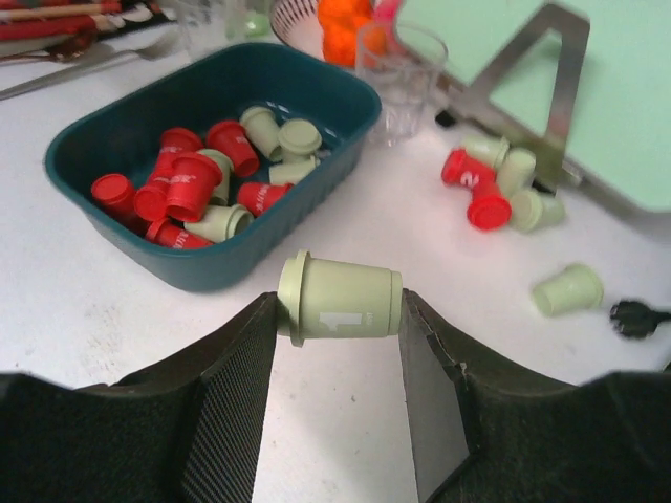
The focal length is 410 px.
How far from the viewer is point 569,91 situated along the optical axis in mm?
336

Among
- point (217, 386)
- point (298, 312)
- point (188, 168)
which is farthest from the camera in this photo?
point (188, 168)

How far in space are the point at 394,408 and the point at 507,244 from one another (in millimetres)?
181

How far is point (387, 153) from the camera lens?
41.1cm

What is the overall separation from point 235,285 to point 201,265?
5.9 cm

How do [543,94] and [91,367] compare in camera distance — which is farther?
[543,94]

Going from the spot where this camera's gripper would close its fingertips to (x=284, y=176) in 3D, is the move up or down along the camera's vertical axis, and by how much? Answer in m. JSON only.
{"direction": "up", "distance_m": 0.081}

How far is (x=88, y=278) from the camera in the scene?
29.1 centimetres

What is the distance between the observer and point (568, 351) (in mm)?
301

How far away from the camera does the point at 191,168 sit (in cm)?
28.5

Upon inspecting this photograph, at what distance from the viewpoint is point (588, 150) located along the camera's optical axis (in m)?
0.35

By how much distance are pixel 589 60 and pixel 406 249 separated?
0.734 feet

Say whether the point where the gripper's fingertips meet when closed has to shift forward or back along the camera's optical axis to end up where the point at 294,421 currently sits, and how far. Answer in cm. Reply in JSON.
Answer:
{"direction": "forward", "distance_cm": 10.2}

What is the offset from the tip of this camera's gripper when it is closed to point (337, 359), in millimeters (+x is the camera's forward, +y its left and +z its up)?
(128, -5, -53)

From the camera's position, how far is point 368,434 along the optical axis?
0.823 ft

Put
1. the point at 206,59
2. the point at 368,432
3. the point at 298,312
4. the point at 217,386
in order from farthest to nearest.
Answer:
the point at 206,59, the point at 368,432, the point at 298,312, the point at 217,386

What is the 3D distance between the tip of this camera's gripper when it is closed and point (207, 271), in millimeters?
128

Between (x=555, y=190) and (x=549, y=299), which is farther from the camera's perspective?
(x=555, y=190)

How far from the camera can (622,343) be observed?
311mm

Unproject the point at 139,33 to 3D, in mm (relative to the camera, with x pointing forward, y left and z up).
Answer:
(492, 240, 267)

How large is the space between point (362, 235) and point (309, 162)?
7.4 centimetres

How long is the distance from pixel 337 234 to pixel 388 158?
0.371 feet

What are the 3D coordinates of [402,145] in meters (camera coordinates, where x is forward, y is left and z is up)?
(0.422, -0.065, 0.112)

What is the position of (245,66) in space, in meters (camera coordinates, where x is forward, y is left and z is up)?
(0.394, 0.089, 0.181)

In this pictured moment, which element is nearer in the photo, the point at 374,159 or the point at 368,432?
the point at 368,432

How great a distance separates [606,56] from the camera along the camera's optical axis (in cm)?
33.7

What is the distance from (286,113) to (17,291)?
0.28 metres
